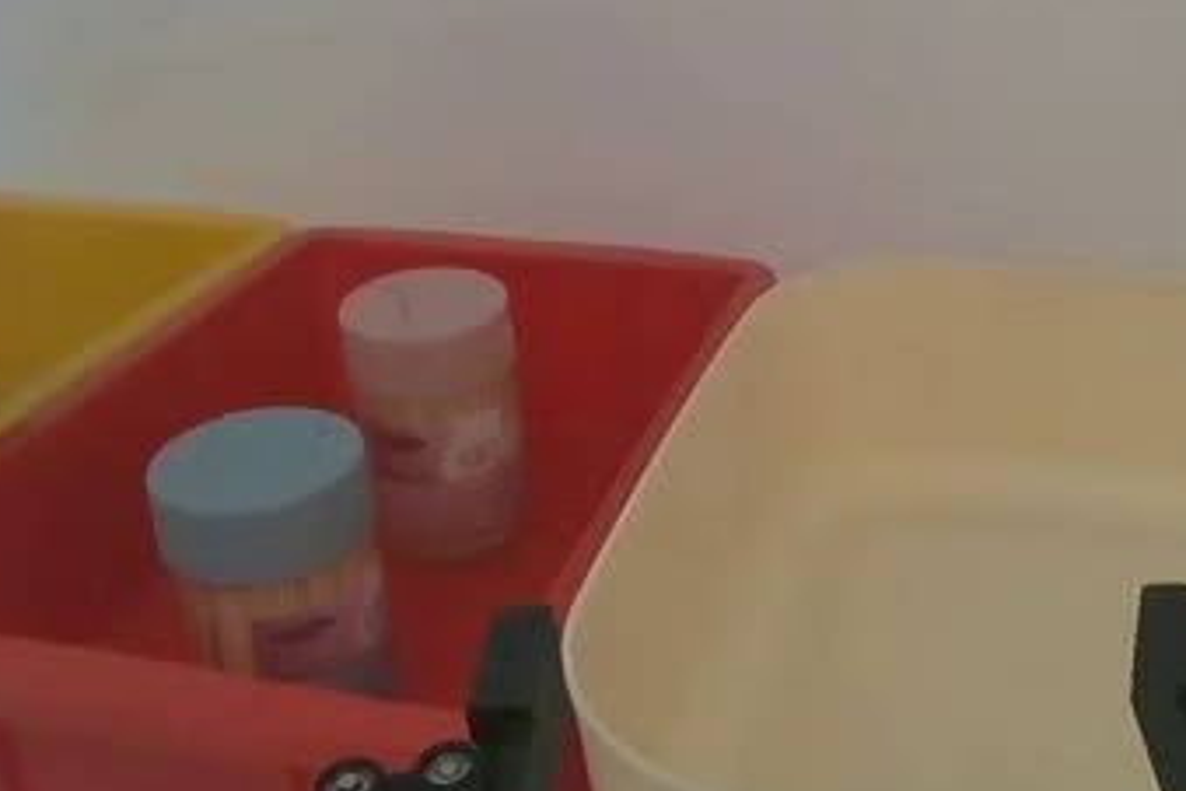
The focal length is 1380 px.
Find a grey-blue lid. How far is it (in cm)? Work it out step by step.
Position in the image: (260, 498)
Endpoints: (151, 513), (369, 479)
Size in pixels = √((369 - 151)² + (513 - 479)²) = 221 px
True size ≈ 4.9 cm
Depth = focal length · true size / size in pixels = 1380 · 4.9 / 221 = 30.6 cm
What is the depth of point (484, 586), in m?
0.415
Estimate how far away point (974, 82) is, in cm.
50.4
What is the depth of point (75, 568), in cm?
38.5
